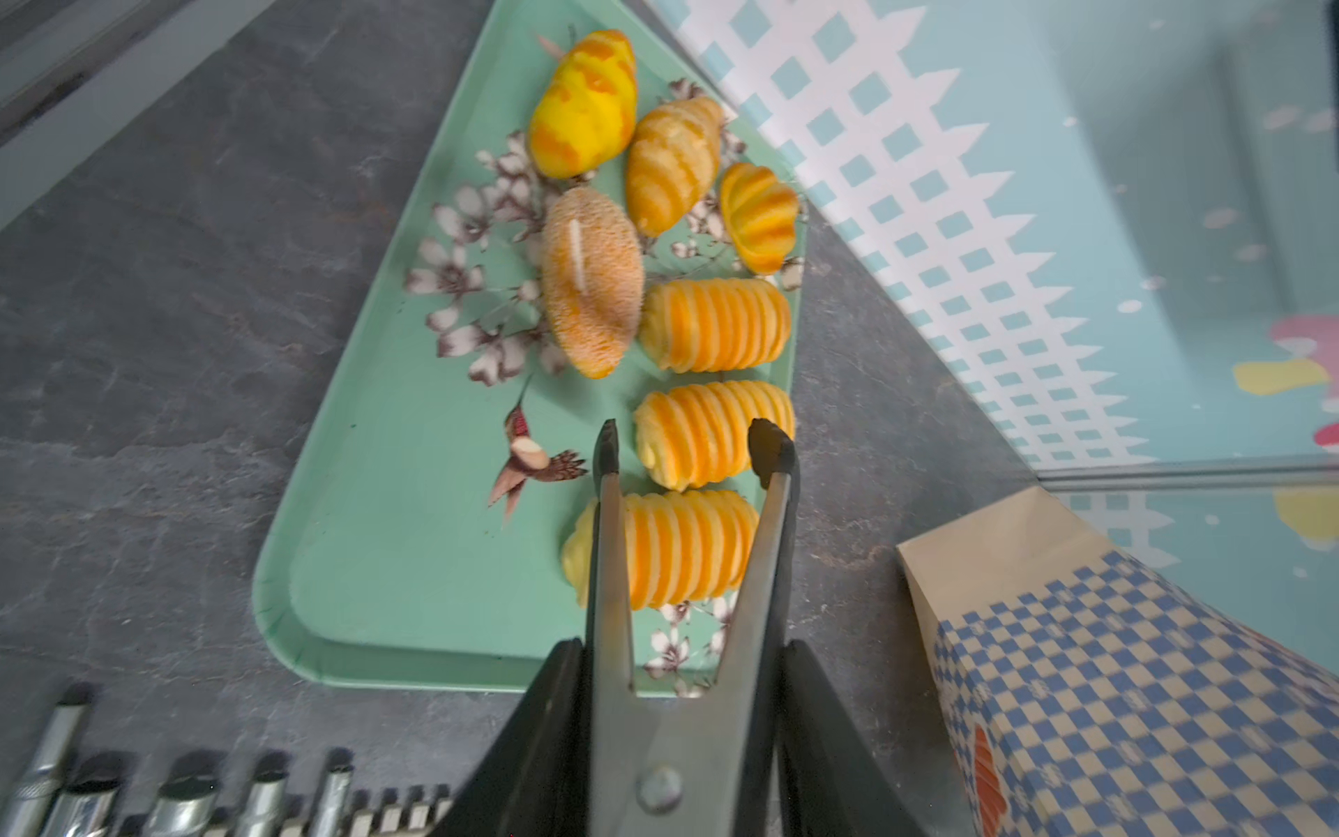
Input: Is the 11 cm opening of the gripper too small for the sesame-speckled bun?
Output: no
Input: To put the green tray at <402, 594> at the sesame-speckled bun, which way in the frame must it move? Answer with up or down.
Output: up
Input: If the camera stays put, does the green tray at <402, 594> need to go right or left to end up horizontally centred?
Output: right
